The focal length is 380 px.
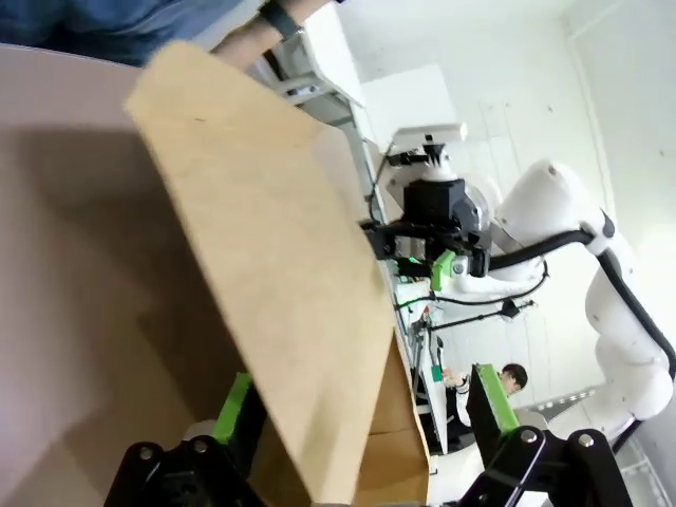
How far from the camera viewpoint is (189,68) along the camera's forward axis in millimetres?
116

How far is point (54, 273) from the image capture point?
131 millimetres

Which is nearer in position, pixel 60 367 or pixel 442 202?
pixel 60 367

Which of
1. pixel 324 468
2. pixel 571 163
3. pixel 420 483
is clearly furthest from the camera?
pixel 571 163

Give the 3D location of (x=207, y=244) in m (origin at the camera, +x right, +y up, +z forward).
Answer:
(-0.038, 0.004, 0.106)

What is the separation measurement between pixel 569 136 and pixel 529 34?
0.890 meters

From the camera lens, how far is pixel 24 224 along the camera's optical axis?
11.9 cm

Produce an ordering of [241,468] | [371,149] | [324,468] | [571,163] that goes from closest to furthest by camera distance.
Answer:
[241,468] < [324,468] < [371,149] < [571,163]

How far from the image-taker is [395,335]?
34.2 cm

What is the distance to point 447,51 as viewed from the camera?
2599mm

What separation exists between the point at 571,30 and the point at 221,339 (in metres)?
3.263

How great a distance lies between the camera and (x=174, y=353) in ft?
0.637

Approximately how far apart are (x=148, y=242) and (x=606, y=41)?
115.66 inches

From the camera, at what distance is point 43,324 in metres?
0.120

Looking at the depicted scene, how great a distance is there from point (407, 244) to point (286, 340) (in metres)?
0.248

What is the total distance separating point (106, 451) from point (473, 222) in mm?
390

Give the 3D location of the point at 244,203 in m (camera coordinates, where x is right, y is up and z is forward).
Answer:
(-0.036, 0.021, 0.141)

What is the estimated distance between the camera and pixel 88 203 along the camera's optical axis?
6.13 inches

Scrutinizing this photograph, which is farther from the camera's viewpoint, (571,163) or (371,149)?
(571,163)

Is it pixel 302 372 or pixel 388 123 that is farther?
pixel 388 123

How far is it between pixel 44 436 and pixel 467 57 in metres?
3.174

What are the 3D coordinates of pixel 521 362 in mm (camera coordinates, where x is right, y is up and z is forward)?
(1730, -980, 3254)

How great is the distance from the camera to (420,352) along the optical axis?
1.918m
